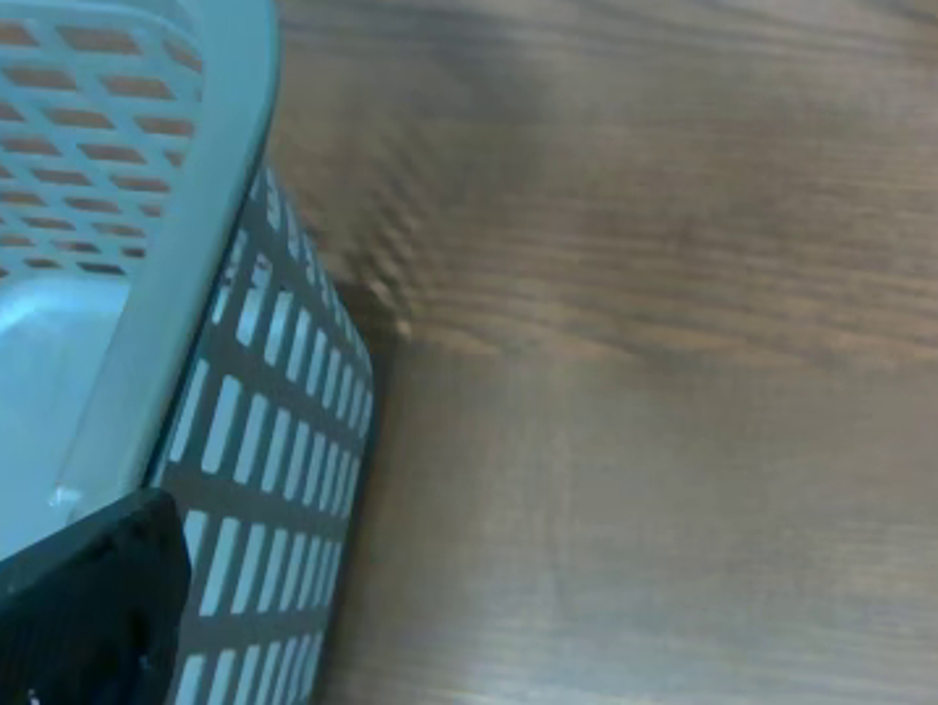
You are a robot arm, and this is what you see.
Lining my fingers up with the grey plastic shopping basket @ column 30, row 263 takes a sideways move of 28.8 cm to the left.
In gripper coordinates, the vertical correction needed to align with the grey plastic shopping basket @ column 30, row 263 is 13.1 cm down.
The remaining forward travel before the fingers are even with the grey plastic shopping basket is 31.8 cm.
